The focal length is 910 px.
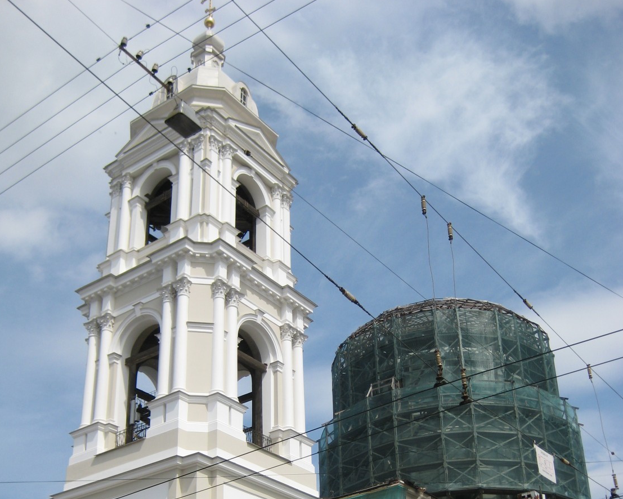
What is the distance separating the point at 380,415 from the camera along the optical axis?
45.6 m

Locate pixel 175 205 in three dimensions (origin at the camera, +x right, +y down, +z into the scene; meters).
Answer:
(-4.97, -1.59, 33.13)

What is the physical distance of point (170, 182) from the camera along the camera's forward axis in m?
35.7

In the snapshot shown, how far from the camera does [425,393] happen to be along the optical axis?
1787 inches

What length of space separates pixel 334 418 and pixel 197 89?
20.7 meters

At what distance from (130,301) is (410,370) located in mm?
19720

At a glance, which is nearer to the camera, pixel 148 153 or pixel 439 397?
pixel 148 153

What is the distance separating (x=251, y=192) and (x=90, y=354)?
9.16m

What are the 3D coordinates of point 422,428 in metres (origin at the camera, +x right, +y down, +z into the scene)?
(5.46, 8.80, 44.71)

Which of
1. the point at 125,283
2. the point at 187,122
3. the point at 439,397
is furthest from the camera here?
the point at 439,397

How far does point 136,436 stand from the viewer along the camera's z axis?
30.0m

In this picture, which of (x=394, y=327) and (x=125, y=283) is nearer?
(x=125, y=283)

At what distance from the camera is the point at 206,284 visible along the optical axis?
1207 inches

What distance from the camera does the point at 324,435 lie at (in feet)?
157

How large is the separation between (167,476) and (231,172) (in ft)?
40.5

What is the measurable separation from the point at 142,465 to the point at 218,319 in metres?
5.29

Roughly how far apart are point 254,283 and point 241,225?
4.95 metres

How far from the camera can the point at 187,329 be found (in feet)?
97.0

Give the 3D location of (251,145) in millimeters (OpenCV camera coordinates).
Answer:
(-2384, -4133, 35895)

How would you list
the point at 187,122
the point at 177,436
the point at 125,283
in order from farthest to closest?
the point at 125,283 → the point at 177,436 → the point at 187,122

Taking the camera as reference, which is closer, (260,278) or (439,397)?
(260,278)

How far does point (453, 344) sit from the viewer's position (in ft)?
157

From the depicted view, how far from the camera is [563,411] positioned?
156 ft
